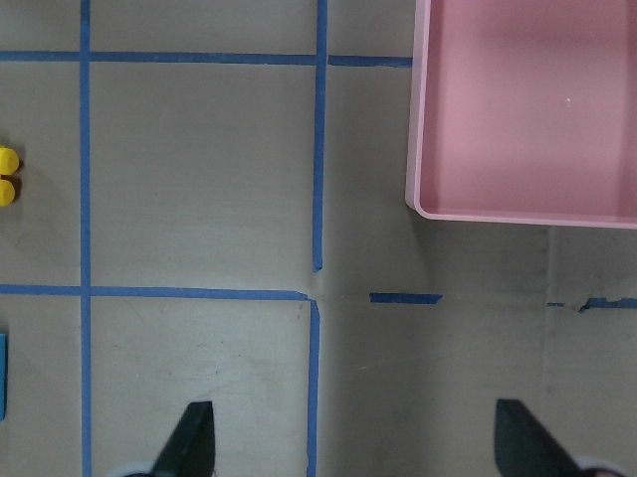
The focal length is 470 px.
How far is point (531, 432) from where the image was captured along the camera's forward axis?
11.8 cm

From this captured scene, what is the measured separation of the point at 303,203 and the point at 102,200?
0.206 m

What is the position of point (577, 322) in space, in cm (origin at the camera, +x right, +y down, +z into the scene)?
(26.0, 8.9, 48.2)

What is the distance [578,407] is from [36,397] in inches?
22.78

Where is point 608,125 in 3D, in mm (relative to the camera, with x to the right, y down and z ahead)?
(278, -110, 458)

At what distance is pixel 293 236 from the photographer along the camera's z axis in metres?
0.477

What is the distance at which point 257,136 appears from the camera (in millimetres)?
467

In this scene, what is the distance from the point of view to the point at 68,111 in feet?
1.533

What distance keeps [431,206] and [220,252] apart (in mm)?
221

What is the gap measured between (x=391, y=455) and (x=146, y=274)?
322 mm

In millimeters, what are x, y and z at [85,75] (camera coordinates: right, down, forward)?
(-241, -162, 463)

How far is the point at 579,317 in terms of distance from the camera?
481 millimetres

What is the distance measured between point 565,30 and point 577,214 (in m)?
0.180

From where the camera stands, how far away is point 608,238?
472mm

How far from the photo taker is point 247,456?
0.499m

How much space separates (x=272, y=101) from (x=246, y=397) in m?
0.308

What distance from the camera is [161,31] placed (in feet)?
1.504

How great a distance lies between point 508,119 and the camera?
45.9cm
